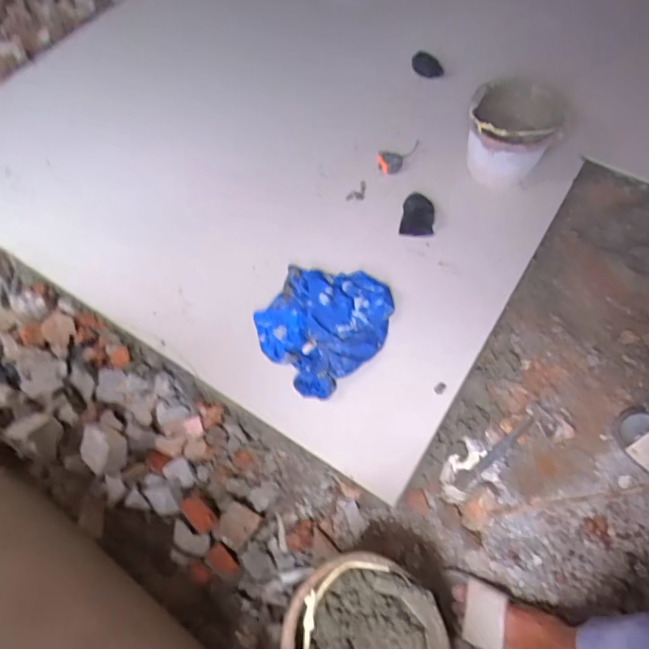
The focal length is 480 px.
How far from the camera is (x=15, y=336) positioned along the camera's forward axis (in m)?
1.236

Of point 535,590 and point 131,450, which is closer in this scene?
point 535,590

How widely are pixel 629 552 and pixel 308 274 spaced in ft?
3.048

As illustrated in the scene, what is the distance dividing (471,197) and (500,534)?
0.835 meters

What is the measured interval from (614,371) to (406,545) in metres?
0.651

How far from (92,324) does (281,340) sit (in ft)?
1.693

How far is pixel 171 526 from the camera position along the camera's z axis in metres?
1.072

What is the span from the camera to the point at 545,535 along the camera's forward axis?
1032 mm

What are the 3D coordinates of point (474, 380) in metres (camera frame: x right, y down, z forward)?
(0.356, 0.134, 1.146)

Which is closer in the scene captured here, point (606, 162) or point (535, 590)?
point (535, 590)

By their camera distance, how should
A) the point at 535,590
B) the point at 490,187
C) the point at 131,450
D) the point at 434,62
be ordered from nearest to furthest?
the point at 535,590 → the point at 131,450 → the point at 490,187 → the point at 434,62

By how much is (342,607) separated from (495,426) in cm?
52.6

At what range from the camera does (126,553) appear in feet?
3.284

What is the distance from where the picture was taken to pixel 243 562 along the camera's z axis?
975 millimetres

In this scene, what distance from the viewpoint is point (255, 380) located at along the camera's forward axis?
44.41 inches

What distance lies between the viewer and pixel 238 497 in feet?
3.516

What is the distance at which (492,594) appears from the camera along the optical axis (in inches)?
36.83

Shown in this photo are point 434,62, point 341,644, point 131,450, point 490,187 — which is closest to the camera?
point 341,644

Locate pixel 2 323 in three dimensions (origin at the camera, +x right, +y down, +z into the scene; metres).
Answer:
(-0.862, -0.003, 1.286)

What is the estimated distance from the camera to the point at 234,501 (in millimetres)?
1036

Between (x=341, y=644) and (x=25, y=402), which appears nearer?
(x=341, y=644)

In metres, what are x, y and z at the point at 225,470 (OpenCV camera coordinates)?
(-0.226, 0.334, 1.105)

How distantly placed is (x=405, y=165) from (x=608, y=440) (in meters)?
0.922
